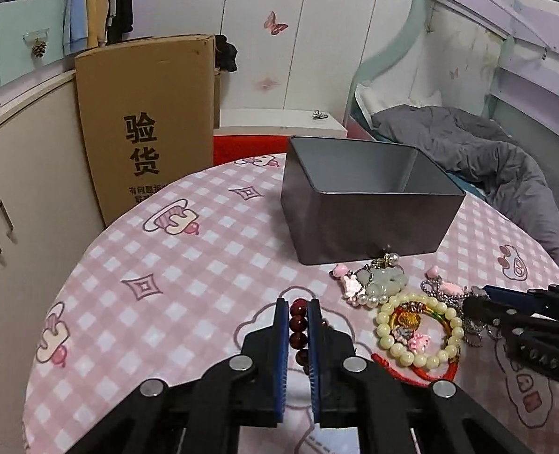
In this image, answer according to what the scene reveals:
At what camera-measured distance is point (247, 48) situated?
4.257ft

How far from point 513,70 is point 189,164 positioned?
7.157 feet

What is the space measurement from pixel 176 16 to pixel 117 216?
1.018 m

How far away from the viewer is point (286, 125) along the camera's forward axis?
135.0 cm

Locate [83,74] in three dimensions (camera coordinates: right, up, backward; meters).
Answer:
(-0.596, 0.459, -0.628)

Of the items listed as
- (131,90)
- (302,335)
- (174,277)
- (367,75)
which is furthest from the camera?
(367,75)

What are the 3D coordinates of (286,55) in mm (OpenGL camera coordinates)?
(26, 917, -1358)

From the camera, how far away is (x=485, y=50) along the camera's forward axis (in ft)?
4.466

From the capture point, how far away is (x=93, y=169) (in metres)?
0.843

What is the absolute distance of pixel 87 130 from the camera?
75.0 cm

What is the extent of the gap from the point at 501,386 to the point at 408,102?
179.1cm

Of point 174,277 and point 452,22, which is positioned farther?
point 452,22

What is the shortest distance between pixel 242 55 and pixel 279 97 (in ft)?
1.066

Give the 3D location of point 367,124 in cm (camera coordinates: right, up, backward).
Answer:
(45.4, 54.2, -140.9)

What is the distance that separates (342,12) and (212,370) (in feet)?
5.543

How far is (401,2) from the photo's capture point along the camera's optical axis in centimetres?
117.3

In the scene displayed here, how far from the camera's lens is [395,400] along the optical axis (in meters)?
0.059

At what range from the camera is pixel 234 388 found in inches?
2.78

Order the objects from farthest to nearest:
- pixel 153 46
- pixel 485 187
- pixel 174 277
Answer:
1. pixel 485 187
2. pixel 153 46
3. pixel 174 277

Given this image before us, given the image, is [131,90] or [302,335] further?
[131,90]

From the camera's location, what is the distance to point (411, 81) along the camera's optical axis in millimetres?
1514

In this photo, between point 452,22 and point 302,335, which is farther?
point 452,22

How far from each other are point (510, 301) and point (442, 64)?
1910mm
